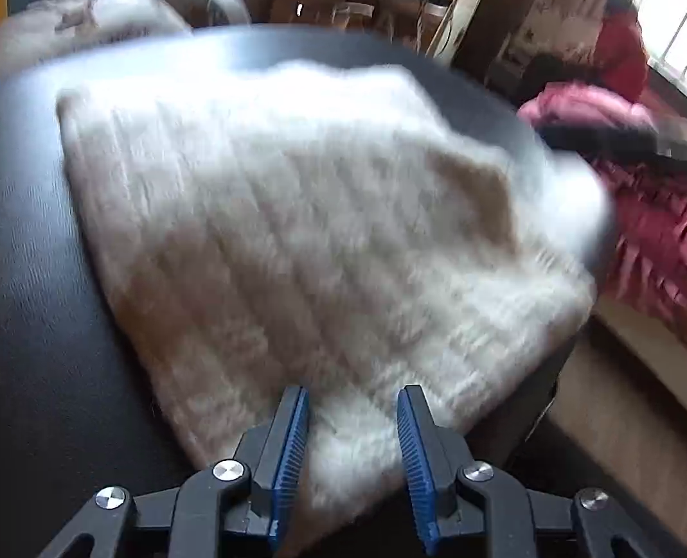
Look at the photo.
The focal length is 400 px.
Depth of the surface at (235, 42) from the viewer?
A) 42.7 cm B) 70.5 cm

A

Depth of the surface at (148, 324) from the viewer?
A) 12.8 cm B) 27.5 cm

A

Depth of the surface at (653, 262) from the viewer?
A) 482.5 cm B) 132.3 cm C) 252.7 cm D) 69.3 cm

D

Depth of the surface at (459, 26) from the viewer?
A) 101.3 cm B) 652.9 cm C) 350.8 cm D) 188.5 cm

D

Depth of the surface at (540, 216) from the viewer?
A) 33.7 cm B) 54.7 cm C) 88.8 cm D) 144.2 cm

A

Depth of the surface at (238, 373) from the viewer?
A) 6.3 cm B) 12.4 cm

B

